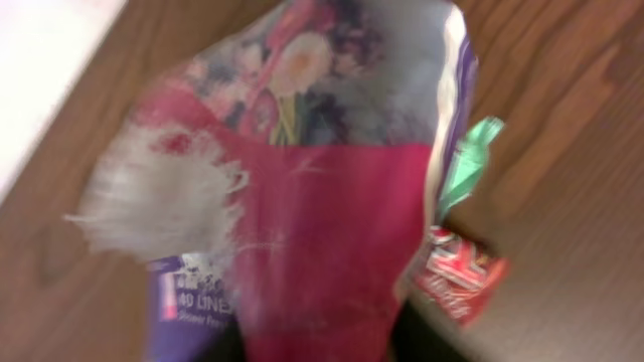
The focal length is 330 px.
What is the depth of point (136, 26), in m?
0.292
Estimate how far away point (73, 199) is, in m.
0.297
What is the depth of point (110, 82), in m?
0.295
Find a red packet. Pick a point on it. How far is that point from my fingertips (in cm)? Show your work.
Where the fingertips would meet: at (318, 299), depth ≈ 9.5 cm
Red packet: at (459, 276), depth ≈ 18.0 cm
Ahead = object depth - fingertip depth = 18.0 - 9.5 = 8.5 cm
Right of the fingertips ≈ 7.8 cm
Down from the fingertips ≈ 1.9 cm
Distance = √(ahead² + right² + down²) = √(8.5² + 7.8² + 1.9²) = 11.7 cm
